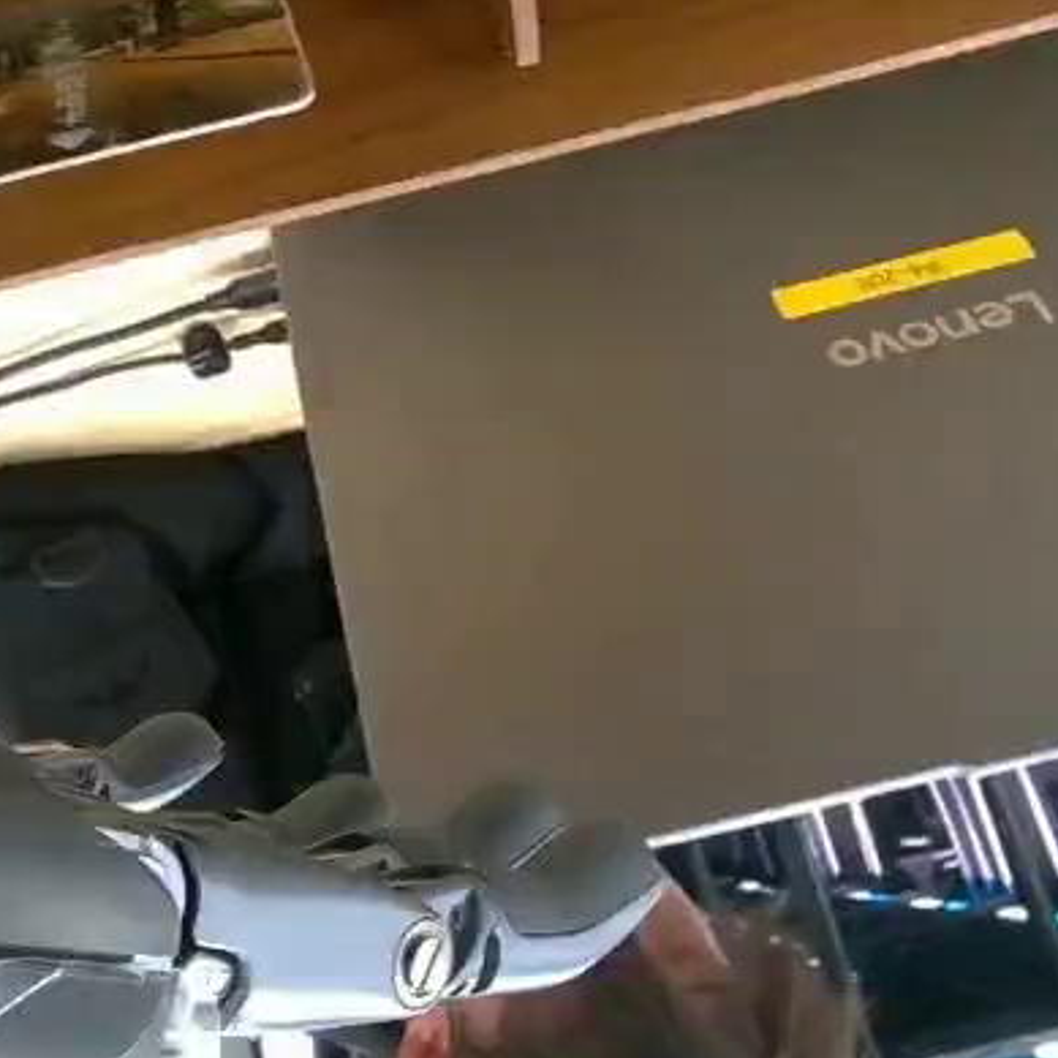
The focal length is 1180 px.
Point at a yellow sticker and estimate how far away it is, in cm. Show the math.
Position in the image: (901, 270)
Opposite edges: (775, 306), (1028, 243)
Span in the image = √((1028 − 775)² + (306 − 243)²) = 261 px
Actual span ≈ 7.7 cm
Distance = focal length × actual span ÷ span in the image = 1180 × 7.7 ÷ 261 = 34.8 cm
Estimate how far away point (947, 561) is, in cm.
29.9
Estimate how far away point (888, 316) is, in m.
0.347
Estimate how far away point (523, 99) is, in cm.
18.3
